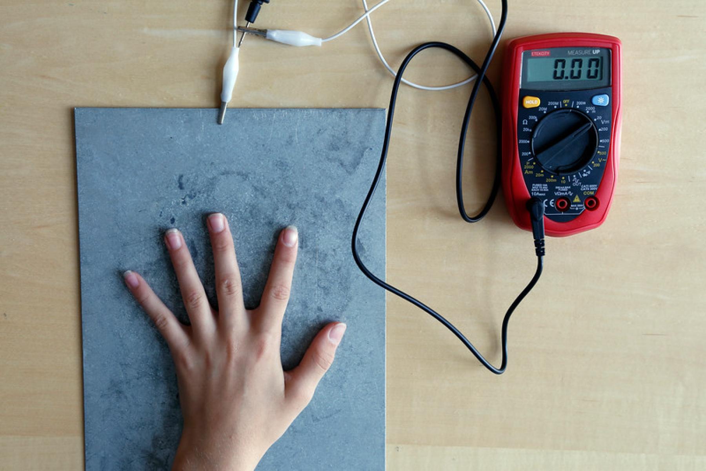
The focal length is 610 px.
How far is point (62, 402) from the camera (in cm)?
43.5
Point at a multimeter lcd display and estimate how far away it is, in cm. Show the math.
Position in the image: (566, 68)
Edges: (522, 70), (609, 67)
Size in the image = sqrt((609 - 522)^2 + (70 - 67)^2) = 87 px
Actual size ≈ 5.7 cm
Distance = focal length * actual size / size in the image = 610 * 5.7 / 87 = 40.0 cm
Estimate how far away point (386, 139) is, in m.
0.409
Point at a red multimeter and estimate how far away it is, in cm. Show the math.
Position in the image: (562, 128)
Edges: (557, 234), (564, 32)
Size in the image = sqrt((564 - 557)^2 + (234 - 32)^2) = 202 px
Actual size ≈ 13.1 cm
Distance = focal length * actual size / size in the image = 610 * 13.1 / 202 = 39.6 cm
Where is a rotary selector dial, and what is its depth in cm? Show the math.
Position in the image: (564, 141)
Edges: (539, 164), (590, 118)
Size in the image = sqrt((590 - 539)^2 + (164 - 118)^2) = 69 px
Actual size ≈ 4.5 cm
Distance = focal length * actual size / size in the image = 610 * 4.5 / 69 = 39.8 cm
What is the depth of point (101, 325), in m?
0.429
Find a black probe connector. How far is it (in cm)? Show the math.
Position in the image: (537, 224)
Edges: (534, 196), (540, 256)
Size in the image = sqrt((540 - 534)^2 + (256 - 196)^2) = 60 px
Actual size ≈ 3.9 cm
Distance = focal length * actual size / size in the image = 610 * 3.9 / 60 = 39.6 cm
